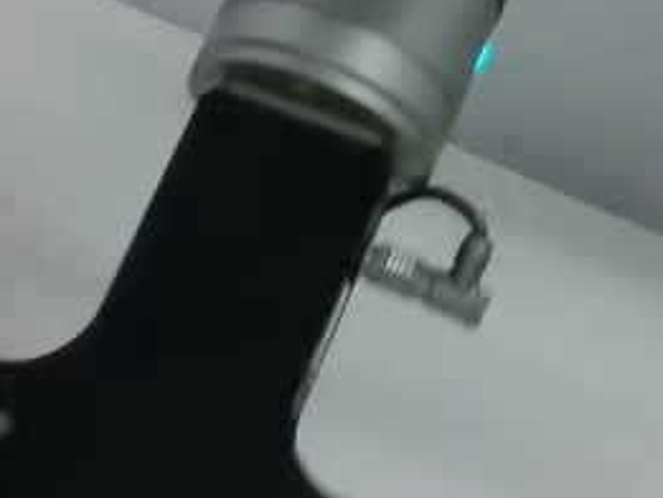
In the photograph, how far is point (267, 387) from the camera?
276 mm

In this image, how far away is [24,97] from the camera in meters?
0.672

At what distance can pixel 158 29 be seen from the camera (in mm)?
821

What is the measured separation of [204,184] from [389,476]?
0.822 ft

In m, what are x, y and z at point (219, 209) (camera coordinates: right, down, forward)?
(-0.021, -0.007, 0.283)

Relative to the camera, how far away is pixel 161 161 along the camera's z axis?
667mm

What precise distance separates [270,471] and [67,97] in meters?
0.443

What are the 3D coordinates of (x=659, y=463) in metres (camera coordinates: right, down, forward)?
(0.125, 0.082, 0.598)

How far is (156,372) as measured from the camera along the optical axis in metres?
0.277

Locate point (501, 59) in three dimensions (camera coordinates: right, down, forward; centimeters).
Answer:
(9.3, -10.4, 84.4)

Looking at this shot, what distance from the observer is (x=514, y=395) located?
601 mm

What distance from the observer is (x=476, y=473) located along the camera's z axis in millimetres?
539

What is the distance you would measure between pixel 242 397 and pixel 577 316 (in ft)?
1.431

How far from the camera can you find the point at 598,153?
859 mm

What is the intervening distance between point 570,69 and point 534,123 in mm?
36

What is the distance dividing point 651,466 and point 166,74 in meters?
0.314

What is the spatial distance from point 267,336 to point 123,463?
34mm

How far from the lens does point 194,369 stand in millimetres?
277
